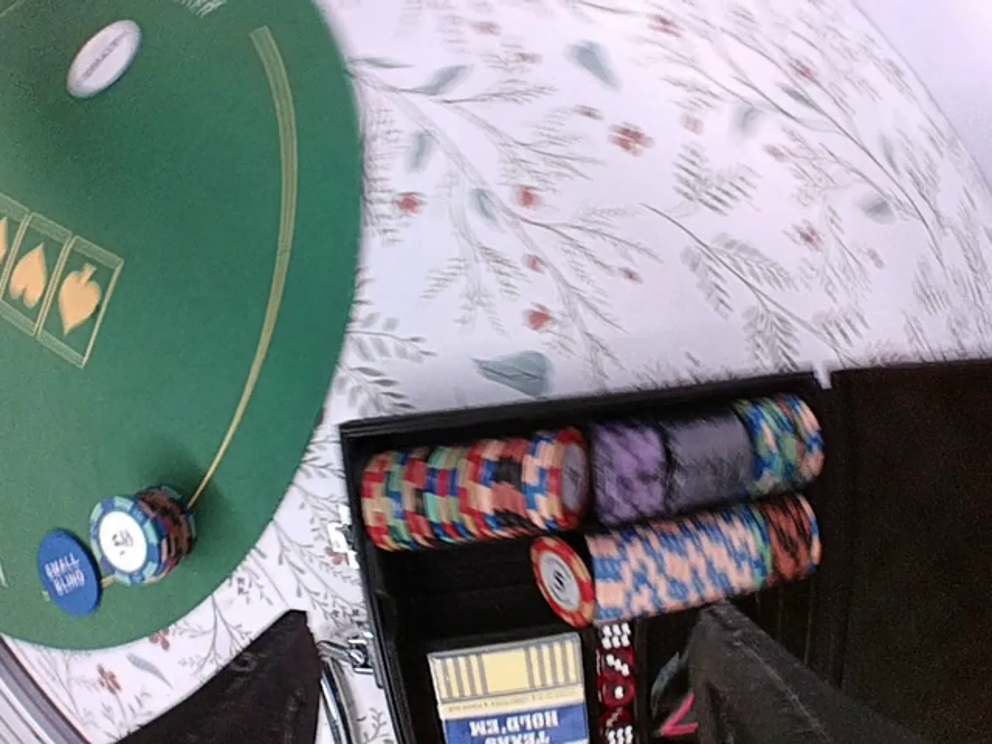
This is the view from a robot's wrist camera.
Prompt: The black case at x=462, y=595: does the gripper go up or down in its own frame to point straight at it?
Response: In the end effector's frame, the vertical direction toward the black case at x=462, y=595 is down.

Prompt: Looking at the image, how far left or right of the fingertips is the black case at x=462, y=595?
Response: The horizontal offset in the image from the tool tip to the black case at x=462, y=595 is 1.7 centimetres to the left.

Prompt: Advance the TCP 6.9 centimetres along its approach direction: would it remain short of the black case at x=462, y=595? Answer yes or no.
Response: yes

